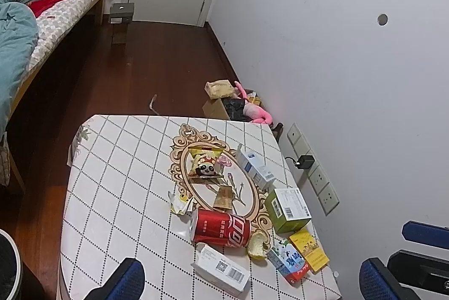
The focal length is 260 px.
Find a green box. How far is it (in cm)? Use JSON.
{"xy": [287, 210], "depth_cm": 55.8}
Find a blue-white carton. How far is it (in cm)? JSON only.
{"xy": [289, 262], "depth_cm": 50.8}
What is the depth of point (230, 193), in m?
0.59
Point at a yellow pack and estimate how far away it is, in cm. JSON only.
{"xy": [309, 250], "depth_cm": 56.6}
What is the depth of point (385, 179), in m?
0.75
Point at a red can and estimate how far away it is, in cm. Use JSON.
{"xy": [222, 228], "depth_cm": 47.6}
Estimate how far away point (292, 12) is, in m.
1.11
